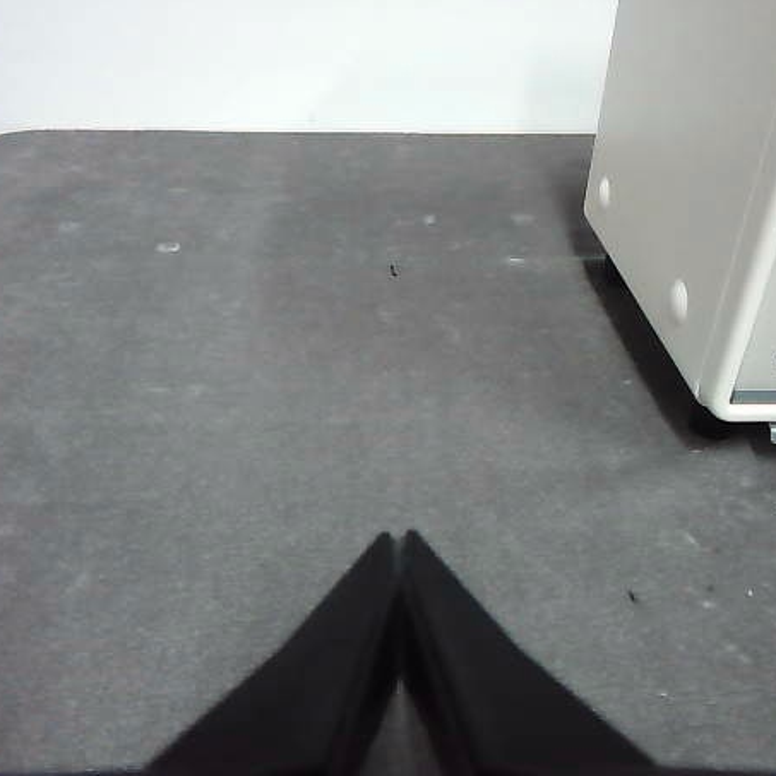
* **the cream TOSHIBA toaster oven at column 761, row 194 forward distance from tips along the gripper's pointing direction:** 163mm
* **gripper-frame in-plane gripper move to the cream TOSHIBA toaster oven at column 761, row 194:** right: 121mm / up: 33mm
